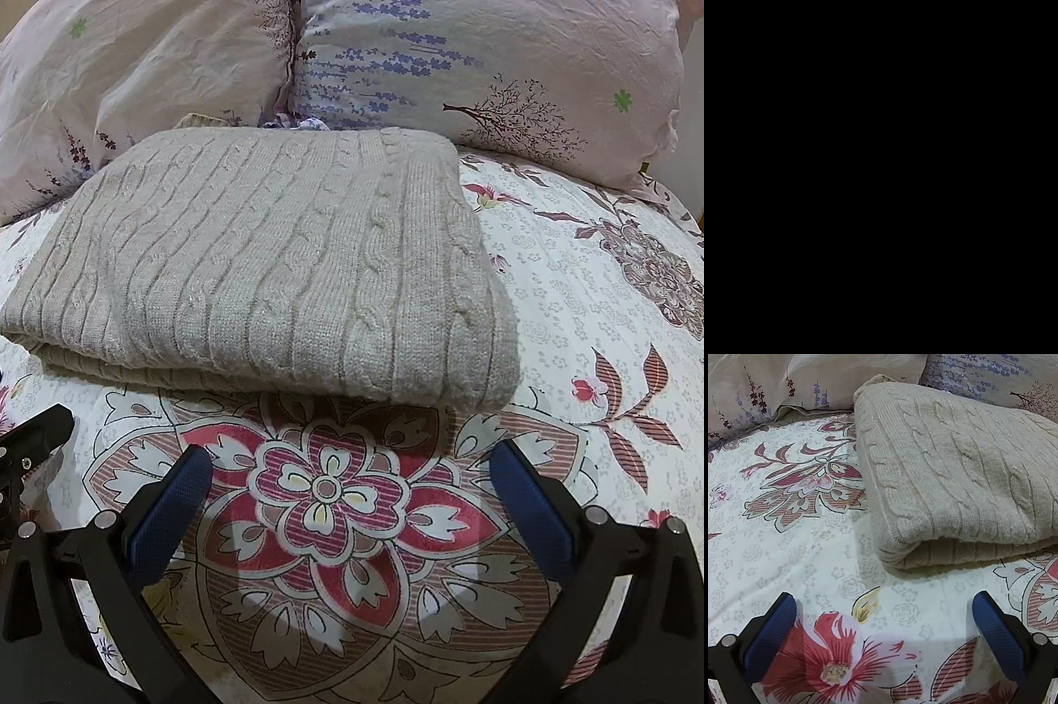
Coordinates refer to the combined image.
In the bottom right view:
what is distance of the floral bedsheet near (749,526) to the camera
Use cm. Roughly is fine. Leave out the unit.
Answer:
14
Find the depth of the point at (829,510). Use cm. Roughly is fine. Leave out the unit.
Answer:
15
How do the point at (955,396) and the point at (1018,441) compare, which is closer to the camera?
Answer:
point at (1018,441)
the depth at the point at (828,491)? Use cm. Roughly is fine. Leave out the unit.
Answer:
16
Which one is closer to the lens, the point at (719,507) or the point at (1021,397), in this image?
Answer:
point at (719,507)
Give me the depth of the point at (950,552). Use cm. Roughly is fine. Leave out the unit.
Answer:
12
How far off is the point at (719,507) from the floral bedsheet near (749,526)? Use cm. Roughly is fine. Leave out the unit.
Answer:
5
